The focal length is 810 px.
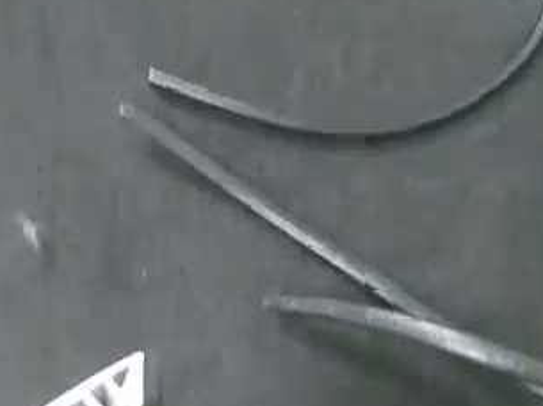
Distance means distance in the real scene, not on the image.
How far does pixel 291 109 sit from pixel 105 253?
0.205 ft

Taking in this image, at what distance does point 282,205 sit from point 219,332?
0.037m

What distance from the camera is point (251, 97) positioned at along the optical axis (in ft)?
0.723

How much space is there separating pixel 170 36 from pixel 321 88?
0.147 ft

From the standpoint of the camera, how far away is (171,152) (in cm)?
21.5

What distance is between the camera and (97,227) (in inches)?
8.18

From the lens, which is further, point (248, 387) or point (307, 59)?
point (307, 59)

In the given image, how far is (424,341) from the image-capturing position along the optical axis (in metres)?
0.188

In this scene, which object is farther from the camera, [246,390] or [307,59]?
[307,59]

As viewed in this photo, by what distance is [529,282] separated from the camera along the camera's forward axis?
0.670ft

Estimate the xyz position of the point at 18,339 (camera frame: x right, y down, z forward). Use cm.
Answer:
(-6.4, 3.4, 19.8)

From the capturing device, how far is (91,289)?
202mm

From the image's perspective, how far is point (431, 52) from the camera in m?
0.225

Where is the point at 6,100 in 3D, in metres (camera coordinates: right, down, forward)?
(-0.073, -0.028, 0.220)

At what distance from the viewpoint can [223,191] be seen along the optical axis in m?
0.211

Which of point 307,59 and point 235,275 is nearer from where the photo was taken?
point 235,275

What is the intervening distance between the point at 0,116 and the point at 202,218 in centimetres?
6.3

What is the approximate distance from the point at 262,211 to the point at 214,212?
1.2 centimetres

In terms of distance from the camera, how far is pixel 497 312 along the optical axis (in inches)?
7.93

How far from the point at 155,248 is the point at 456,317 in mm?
77

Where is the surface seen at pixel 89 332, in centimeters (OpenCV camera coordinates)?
(-4.6, 3.2, 19.8)
